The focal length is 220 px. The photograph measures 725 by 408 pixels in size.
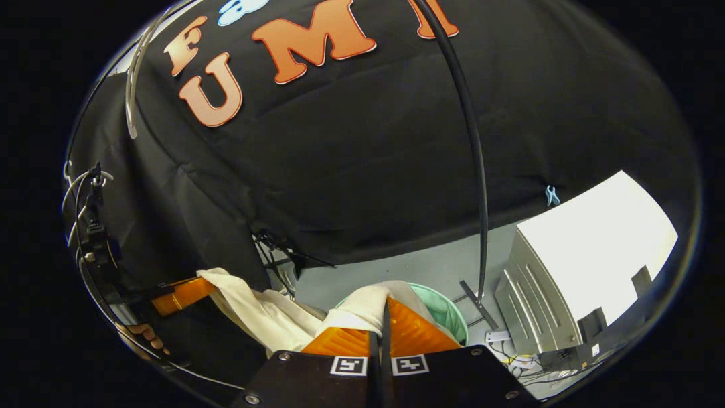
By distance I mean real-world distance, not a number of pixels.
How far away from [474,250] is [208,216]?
1.419 m

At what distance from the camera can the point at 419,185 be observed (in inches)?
34.87

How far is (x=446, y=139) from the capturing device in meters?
0.744

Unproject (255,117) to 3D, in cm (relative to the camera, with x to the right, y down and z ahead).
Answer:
(-40.6, -36.1, 66.8)

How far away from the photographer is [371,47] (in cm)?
51.3

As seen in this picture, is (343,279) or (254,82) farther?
(343,279)

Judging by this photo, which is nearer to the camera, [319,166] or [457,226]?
[319,166]

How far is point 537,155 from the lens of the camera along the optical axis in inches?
30.94

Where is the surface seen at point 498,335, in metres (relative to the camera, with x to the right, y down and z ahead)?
(0.531, 0.608, 0.566)

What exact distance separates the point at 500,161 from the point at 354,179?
68.0 centimetres

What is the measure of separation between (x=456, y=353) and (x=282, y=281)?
4.385 feet

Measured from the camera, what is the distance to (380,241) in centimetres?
113.3

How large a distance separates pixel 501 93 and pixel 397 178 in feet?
2.016

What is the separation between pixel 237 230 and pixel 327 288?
2.056ft

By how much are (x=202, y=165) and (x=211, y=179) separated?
0.094 metres

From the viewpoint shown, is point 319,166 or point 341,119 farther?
point 319,166

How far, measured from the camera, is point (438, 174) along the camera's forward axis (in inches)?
33.45

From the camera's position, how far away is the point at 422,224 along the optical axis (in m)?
1.049

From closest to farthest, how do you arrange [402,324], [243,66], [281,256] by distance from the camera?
[402,324]
[243,66]
[281,256]

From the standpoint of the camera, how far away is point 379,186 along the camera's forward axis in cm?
89.2

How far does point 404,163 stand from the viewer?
0.818m

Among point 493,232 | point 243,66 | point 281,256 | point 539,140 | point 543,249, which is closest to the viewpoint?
point 543,249

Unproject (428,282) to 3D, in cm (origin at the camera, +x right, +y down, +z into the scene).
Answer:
(31.3, 43.3, 93.8)
